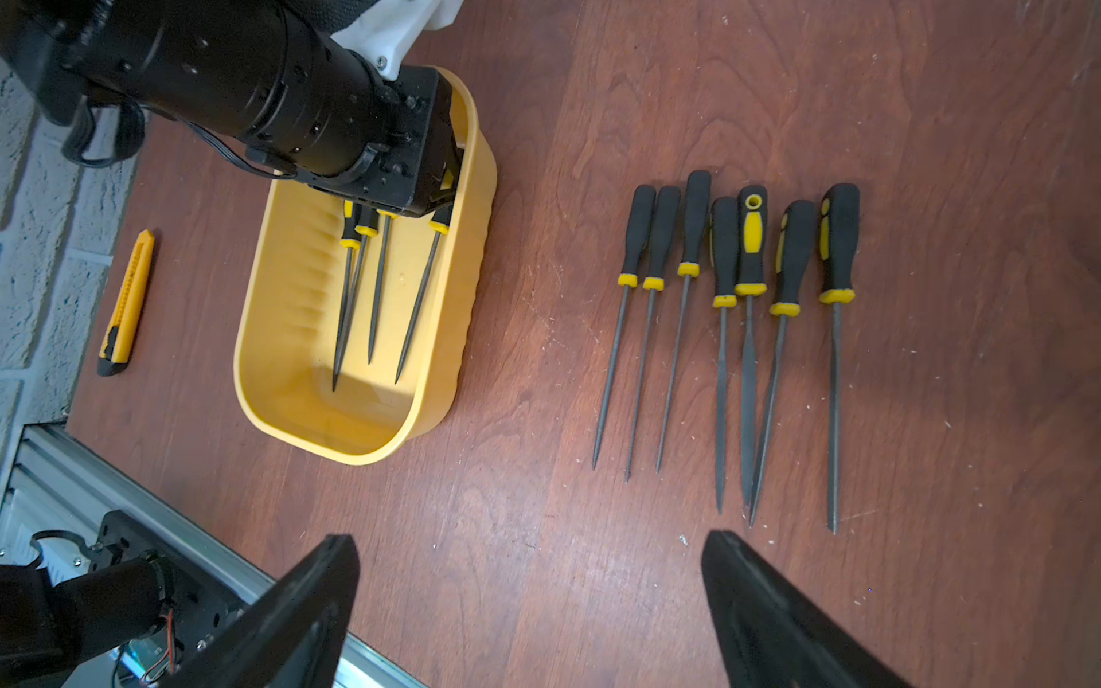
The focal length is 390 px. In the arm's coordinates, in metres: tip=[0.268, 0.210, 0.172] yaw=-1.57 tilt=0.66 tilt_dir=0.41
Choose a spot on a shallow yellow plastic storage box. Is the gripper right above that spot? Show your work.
Shallow yellow plastic storage box: at (357, 423)
Where the gripper would land: (611, 458)
Gap right in the image ≈ -0.190 m
Gap up in the image ≈ 0.017 m
Image right, in the arm's axes = (cos(yaw), sin(yaw)) = (cos(-1.57), sin(-1.57)) = (0.001, -1.000)
Image up, in the arm's axes = (-sin(yaw), cos(yaw)) = (1.000, 0.001)
Move = gap right × image right + gap up × image up = -0.190 × (0.001, -1.000) + 0.017 × (1.000, 0.001) = (0.017, 0.190) m
Target = tip + move = (0.268, 0.210) + (0.017, 0.190) = (0.285, 0.400) m
Length of the move = √(0.017² + 0.190²) = 0.191 m
Lined up (within 0.02 m)? 0.191 ≥ 0.02, so no
